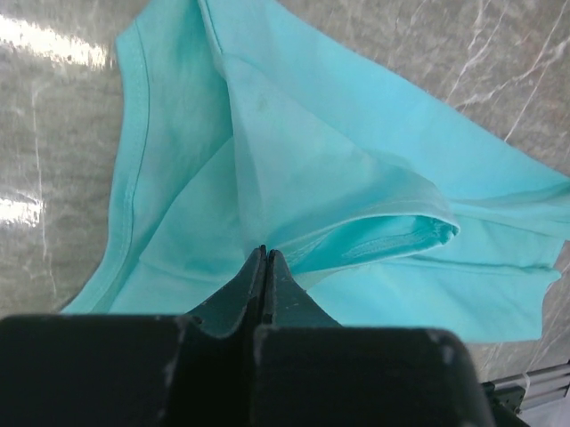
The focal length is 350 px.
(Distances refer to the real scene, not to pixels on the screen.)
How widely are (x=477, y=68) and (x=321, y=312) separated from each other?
338 millimetres

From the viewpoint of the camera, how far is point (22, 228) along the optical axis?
195 mm

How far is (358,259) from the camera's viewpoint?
0.253 m

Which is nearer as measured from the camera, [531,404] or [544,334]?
[544,334]

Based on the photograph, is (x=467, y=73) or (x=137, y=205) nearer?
(x=137, y=205)

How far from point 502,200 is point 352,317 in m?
0.219

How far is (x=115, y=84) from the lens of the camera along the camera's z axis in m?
0.197

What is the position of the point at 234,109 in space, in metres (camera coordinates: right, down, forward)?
(-0.031, -0.066, 0.218)

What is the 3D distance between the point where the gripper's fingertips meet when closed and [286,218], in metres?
0.090

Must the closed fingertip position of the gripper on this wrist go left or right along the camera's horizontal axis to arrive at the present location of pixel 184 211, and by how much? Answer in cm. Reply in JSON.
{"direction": "left", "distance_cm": 6.0}

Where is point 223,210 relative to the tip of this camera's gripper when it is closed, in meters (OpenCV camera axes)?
(-0.036, -0.021, 0.095)

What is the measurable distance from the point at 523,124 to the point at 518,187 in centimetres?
7.0

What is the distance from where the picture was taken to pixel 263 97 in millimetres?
227

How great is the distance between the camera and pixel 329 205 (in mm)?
258

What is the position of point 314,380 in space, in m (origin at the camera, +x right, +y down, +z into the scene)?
(0.003, 0.014, 0.030)

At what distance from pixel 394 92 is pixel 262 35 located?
12.1 centimetres

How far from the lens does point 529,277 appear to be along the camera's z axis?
18.17 inches

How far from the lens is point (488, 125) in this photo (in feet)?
1.162

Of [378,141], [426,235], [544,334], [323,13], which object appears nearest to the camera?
[323,13]

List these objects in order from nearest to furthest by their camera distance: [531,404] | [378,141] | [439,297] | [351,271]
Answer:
[378,141] < [351,271] < [439,297] < [531,404]

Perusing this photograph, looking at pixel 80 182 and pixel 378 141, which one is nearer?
pixel 80 182

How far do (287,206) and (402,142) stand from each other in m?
0.133

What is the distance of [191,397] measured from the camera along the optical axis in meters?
0.042

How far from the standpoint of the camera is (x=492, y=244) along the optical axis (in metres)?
0.407

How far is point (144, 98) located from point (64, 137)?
4.9 centimetres

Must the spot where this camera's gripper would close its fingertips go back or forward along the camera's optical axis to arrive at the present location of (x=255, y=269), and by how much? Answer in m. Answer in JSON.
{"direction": "back", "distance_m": 0.033}

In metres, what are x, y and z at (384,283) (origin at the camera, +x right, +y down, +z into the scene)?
(0.097, 0.065, 0.334)
